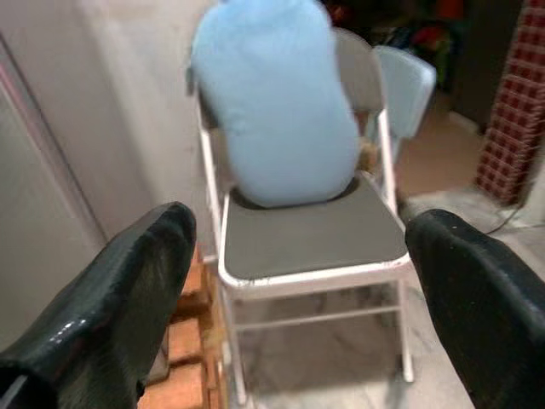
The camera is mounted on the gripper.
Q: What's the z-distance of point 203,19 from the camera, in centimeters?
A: 75.3 centimeters.
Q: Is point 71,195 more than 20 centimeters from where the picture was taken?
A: Yes.
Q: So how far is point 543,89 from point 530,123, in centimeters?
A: 11.7 centimeters.
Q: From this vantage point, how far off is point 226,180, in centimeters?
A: 88.1 centimeters.
